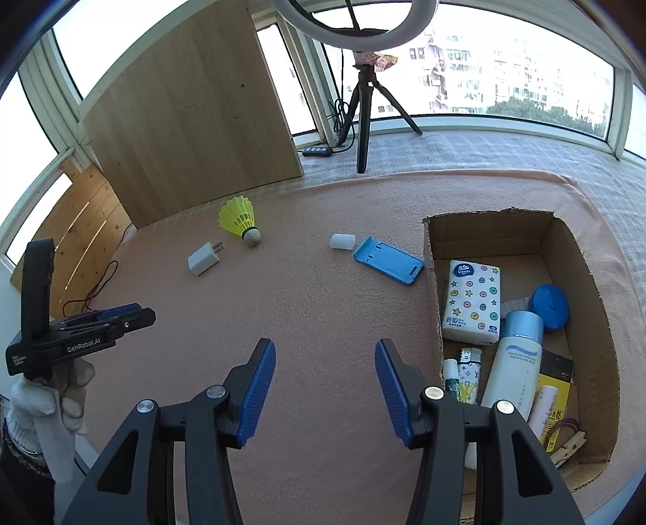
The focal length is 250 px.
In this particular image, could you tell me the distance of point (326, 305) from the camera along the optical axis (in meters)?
0.273

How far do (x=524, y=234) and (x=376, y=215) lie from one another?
0.644 feet

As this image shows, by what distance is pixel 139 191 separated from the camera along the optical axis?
0.491 meters

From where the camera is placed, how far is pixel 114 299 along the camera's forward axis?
1.403 ft

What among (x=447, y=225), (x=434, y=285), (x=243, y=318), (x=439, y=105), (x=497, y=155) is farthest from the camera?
(x=439, y=105)

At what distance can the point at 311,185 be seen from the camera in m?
0.417

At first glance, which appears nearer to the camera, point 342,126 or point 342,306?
point 342,306

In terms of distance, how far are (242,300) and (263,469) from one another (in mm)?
207

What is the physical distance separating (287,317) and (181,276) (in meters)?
0.237

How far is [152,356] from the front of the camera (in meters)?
0.301

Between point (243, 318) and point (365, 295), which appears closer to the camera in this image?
point (365, 295)

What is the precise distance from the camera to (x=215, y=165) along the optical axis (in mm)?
437

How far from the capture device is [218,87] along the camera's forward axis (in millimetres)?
316

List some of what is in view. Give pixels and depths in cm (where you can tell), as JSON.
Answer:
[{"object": "box", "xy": [432, 259]}, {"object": "phone stand", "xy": [389, 261], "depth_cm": 27.6}]

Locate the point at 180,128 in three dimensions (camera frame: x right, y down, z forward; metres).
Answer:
(-0.293, -0.308, 0.375)

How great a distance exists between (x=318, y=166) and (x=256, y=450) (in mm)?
467

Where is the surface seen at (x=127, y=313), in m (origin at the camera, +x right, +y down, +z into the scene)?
(-0.196, 0.033, 0.189)

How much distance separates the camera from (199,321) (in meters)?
0.312
